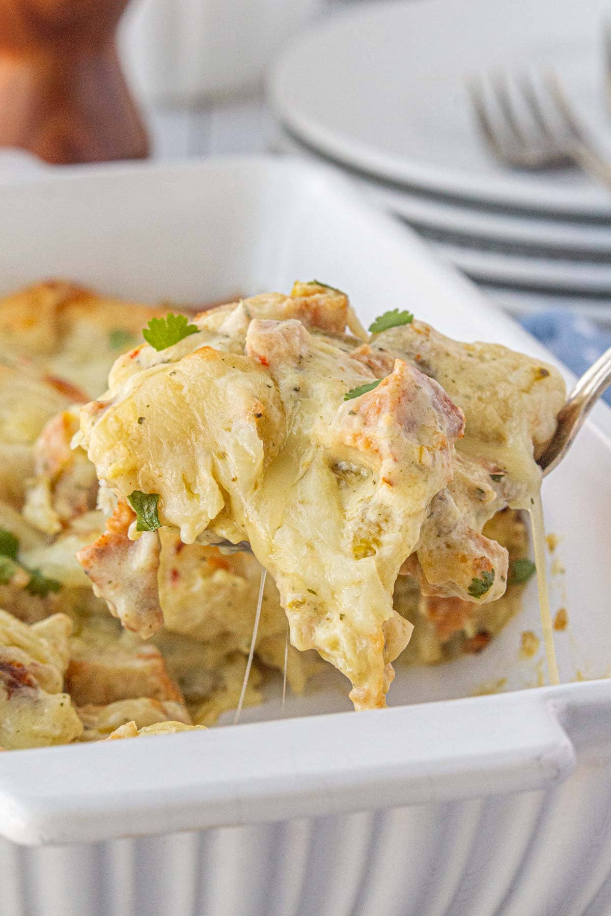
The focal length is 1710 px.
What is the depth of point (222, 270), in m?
0.658
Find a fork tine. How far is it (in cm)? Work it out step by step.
Location: (483, 114)
Edge pixels: (471, 77), (501, 159)
Size in the image = √((501 − 471)² + (159 − 77)²) = 87 px
True size ≈ 4.0 cm
Depth = focal length × true size / size in the image = 1710 × 4.0 / 87 = 78.6 cm
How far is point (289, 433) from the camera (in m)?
0.425
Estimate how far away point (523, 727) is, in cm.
39.2
